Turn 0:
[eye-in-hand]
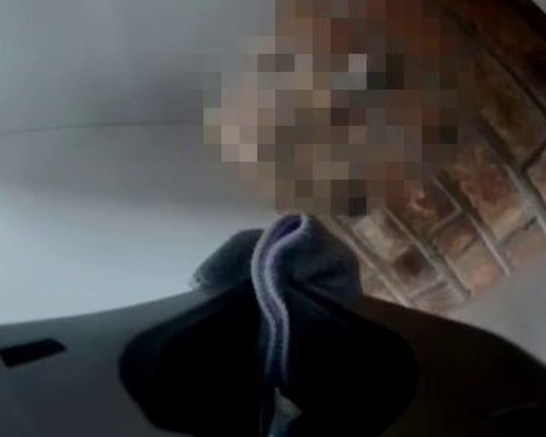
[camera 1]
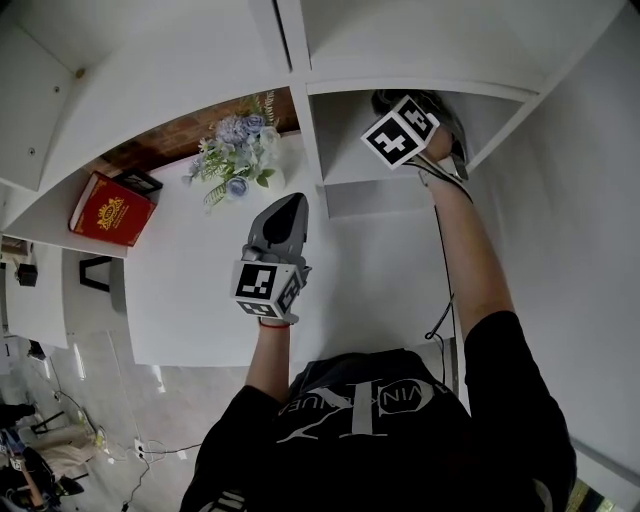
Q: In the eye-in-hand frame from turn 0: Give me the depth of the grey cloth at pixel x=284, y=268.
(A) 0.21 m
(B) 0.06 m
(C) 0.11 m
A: (C)
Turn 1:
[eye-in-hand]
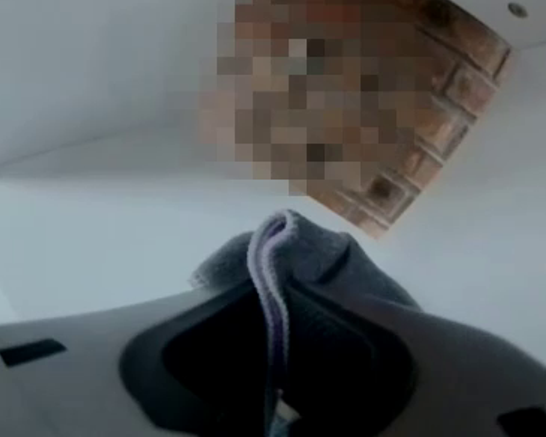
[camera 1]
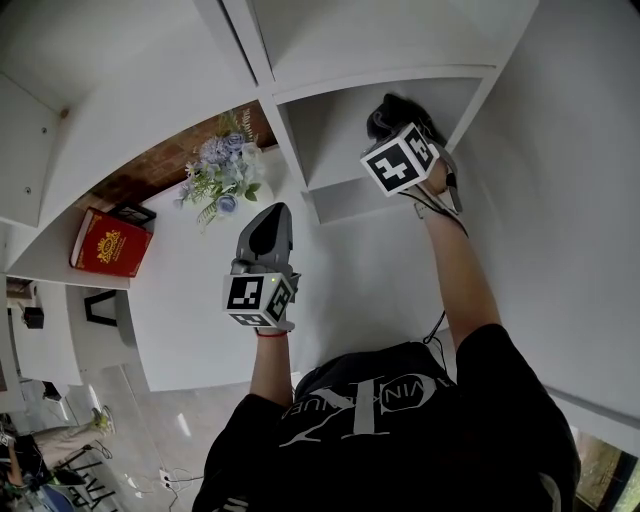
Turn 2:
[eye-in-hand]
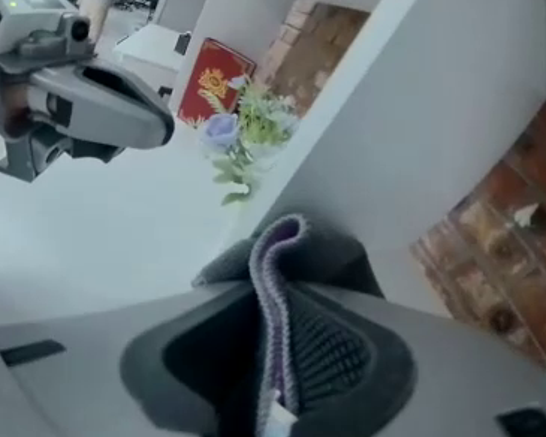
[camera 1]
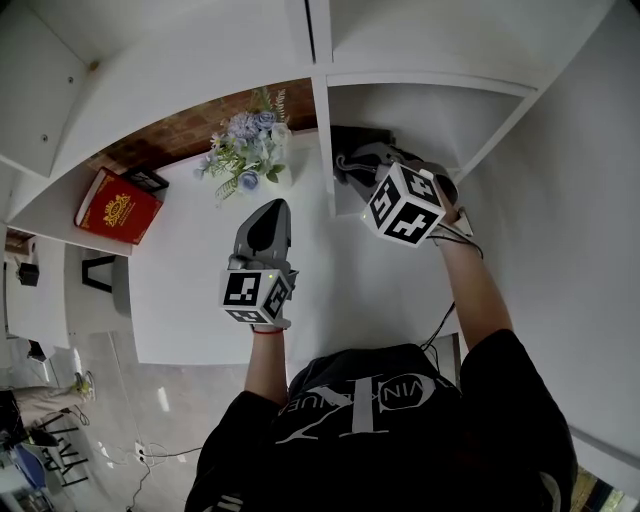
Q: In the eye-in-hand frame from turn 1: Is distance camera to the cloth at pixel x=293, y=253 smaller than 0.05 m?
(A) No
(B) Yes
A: (A)
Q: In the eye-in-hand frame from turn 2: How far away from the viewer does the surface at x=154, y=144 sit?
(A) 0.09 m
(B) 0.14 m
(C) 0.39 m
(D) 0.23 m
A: (B)
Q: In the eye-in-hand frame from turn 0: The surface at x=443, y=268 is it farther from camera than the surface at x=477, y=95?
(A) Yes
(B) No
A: (A)
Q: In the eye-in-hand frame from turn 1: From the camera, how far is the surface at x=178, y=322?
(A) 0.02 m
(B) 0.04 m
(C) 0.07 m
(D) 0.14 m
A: (C)
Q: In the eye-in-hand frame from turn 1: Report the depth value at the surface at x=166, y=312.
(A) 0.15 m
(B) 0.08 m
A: (B)
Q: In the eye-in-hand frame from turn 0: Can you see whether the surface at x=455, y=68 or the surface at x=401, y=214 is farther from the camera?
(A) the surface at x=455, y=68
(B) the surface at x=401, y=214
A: (B)
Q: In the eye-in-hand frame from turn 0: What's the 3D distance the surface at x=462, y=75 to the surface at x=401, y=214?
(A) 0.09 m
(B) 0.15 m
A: (B)
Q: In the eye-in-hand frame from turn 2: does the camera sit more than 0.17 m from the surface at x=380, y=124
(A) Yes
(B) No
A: (B)
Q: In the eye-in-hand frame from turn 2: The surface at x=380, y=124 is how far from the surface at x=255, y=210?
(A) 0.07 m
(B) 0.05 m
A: (A)
